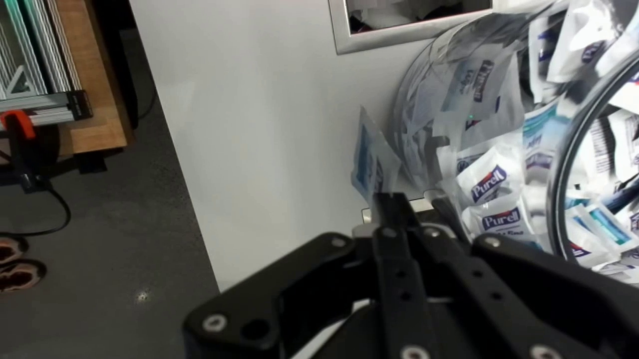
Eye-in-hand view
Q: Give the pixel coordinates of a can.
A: not in this picture
